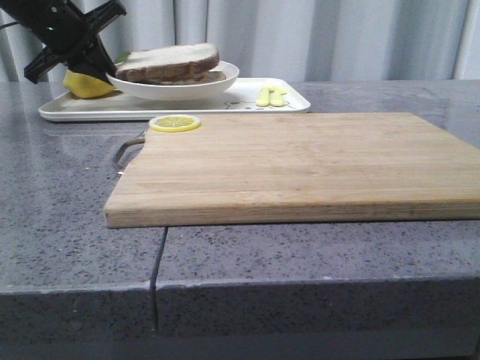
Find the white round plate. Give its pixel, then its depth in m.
(172, 92), 0.477 m
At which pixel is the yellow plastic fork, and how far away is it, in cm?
(262, 100), 56.1 cm
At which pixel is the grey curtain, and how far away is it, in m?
(305, 40), 0.782 m
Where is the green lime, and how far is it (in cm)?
(122, 58), 65.7 cm
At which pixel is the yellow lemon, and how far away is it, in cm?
(81, 85), 58.2 cm
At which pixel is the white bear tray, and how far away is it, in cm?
(256, 100), 56.3 cm
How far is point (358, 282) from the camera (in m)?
0.210
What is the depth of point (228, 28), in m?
0.773
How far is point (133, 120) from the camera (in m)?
0.490
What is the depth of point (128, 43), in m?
0.829
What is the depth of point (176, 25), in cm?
76.4
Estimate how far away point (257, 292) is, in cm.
21.0
